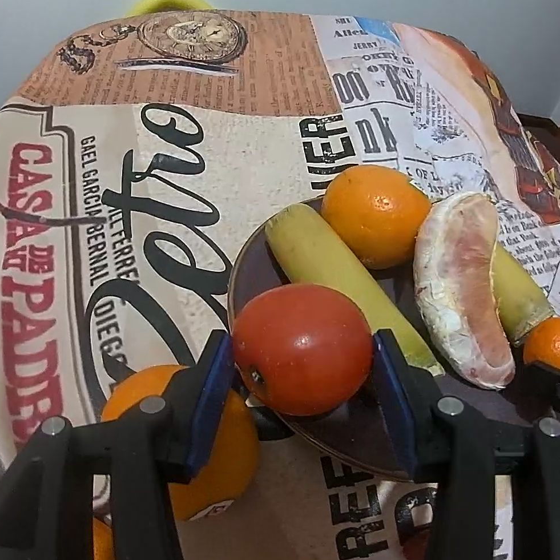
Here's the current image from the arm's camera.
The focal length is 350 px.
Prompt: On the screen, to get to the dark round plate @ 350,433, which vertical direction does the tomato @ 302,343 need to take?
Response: Down.

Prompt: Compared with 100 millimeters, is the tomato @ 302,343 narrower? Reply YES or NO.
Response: YES.

